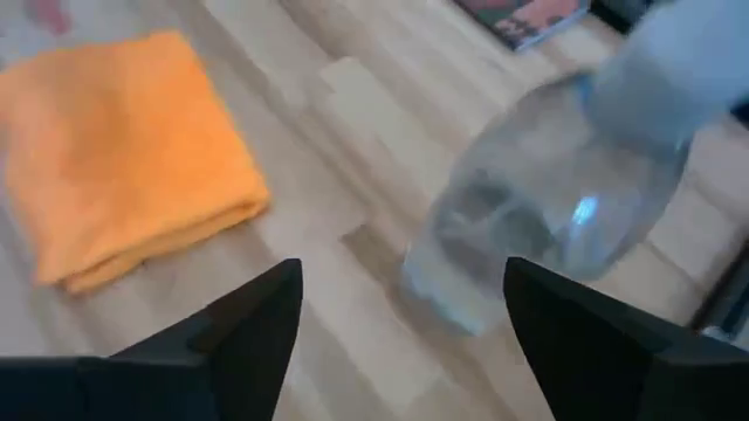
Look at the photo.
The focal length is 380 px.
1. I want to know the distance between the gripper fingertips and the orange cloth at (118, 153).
285 millimetres.
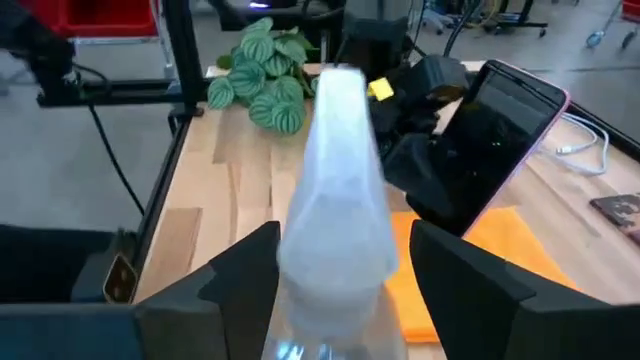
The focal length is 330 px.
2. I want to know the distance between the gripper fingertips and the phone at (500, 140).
203 millimetres.
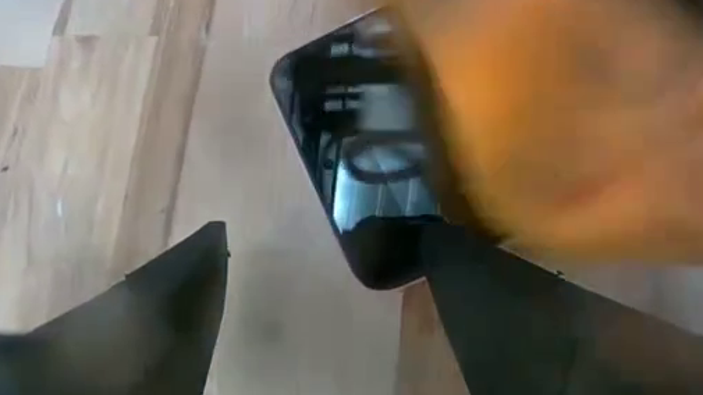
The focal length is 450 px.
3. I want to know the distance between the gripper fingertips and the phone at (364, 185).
25 millimetres.
